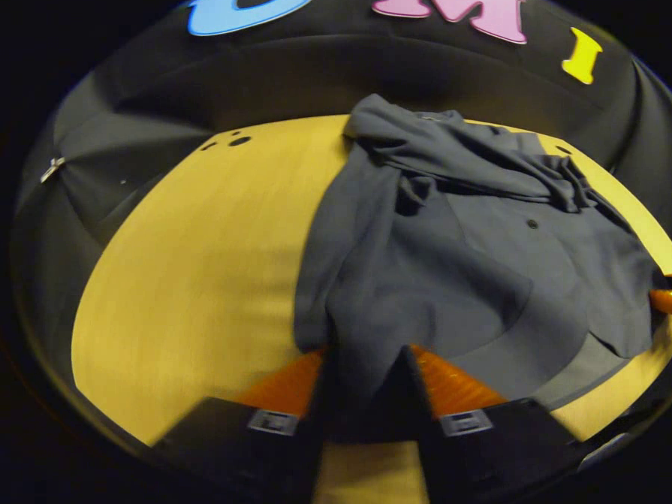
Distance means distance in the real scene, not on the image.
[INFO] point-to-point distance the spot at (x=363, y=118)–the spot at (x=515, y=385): 38.9 cm
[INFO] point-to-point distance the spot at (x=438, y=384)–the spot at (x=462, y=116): 68.1 cm
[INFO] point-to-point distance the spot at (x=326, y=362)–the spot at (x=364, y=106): 37.8 cm
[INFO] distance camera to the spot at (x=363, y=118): 29.8 cm
